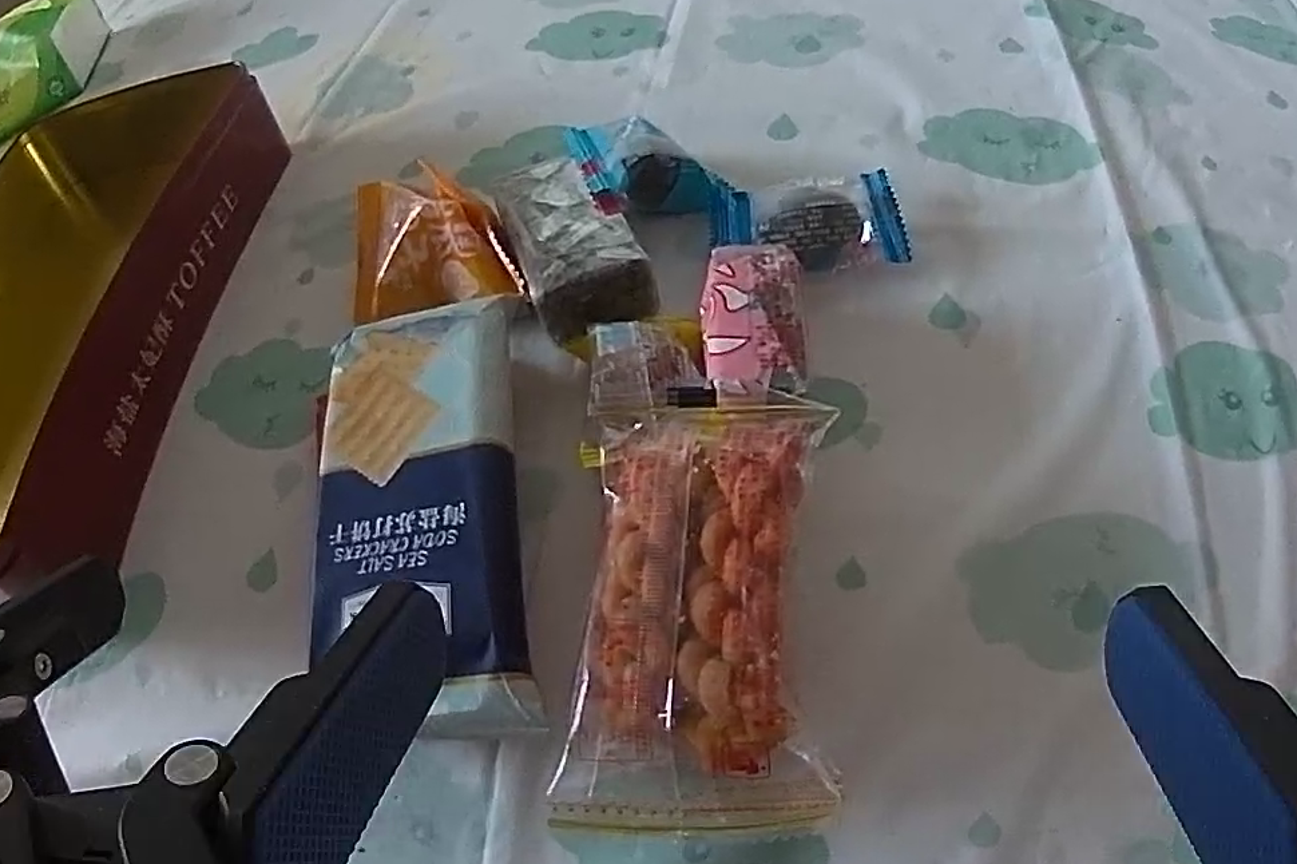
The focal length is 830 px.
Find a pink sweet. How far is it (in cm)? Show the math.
Location: (757, 305)
Edges: (701, 324), (801, 317)
Apparent span = sqrt((801 - 701)**2 + (324 - 317)**2) = 100 px
True span ~ 2.6 cm
Depth = focal length * true span / apparent span = 830 * 2.6 / 100 = 21.6 cm
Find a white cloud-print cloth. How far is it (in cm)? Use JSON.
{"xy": [1238, 278], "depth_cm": 25.9}
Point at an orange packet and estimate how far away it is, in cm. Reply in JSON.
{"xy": [416, 252], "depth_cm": 24.4}
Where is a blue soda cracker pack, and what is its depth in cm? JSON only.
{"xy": [416, 492], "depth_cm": 18.8}
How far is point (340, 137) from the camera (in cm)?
32.5
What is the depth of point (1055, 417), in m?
0.229
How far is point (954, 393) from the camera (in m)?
0.235
